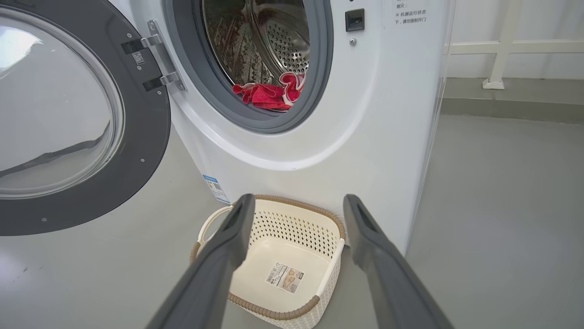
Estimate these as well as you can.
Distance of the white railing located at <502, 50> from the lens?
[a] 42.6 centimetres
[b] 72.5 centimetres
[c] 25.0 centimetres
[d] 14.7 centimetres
[b]
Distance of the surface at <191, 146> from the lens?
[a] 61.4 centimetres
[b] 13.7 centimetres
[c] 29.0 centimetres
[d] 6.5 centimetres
[a]
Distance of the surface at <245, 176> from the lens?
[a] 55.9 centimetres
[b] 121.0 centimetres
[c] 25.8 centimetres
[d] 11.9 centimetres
[a]
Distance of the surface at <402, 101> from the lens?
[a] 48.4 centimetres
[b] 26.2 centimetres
[b]
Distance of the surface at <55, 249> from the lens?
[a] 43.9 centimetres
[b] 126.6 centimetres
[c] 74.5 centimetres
[c]
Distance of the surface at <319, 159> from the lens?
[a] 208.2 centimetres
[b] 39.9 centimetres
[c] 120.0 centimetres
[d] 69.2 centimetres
[b]
